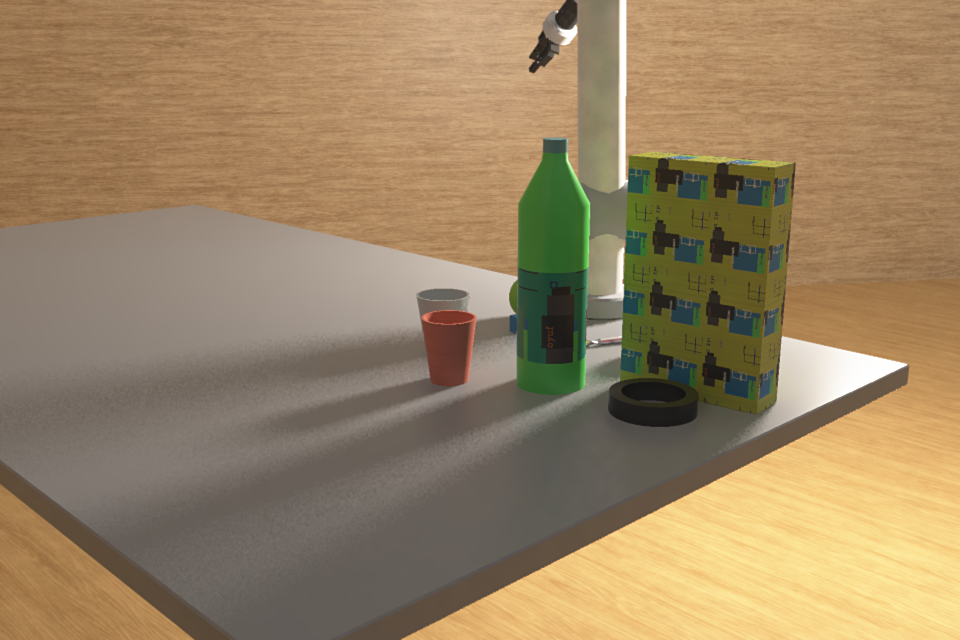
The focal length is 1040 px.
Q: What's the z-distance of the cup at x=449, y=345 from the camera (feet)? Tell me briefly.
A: The cup at x=449, y=345 sits about 4.3 feet away.
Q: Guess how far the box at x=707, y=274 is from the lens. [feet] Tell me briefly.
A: Looks like 4.0 feet.
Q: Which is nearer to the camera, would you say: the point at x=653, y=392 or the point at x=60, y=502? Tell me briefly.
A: The point at x=60, y=502 is in front.
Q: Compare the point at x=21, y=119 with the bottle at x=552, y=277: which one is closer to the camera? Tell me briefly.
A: The closer one is the bottle at x=552, y=277.
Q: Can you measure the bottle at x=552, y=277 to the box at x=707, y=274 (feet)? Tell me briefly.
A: ~0.6 feet
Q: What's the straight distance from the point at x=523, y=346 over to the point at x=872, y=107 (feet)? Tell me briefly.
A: 13.8 feet
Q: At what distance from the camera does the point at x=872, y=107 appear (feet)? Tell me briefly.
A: It's about 16.2 feet away.
